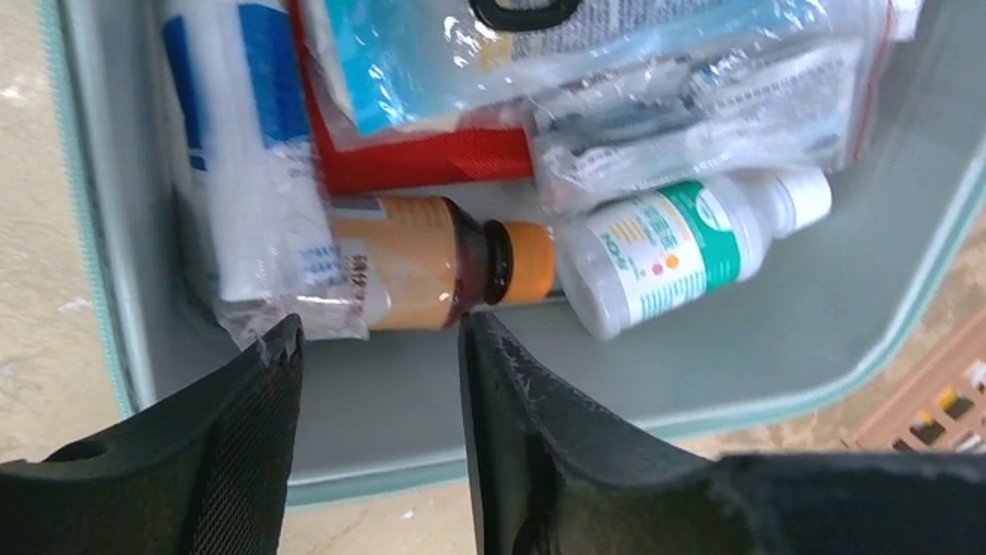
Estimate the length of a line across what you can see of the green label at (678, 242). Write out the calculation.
True size ≈ 4.3 cm
Edge pixels: (616, 268), (729, 222)
Size in the image = √((729 − 616)² + (268 − 222)²) = 122 px
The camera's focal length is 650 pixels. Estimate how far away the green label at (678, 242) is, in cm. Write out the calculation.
Distance = focal length × true size ÷ size in the image = 650 × 4.3 ÷ 122 = 22.9 cm
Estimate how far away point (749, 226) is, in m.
0.225
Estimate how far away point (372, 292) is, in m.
0.194
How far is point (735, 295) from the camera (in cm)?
26.9
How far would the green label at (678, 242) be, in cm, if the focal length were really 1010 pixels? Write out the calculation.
Distance = focal length × true size ÷ size in the image = 1010 × 4.3 ÷ 122 = 35.6 cm
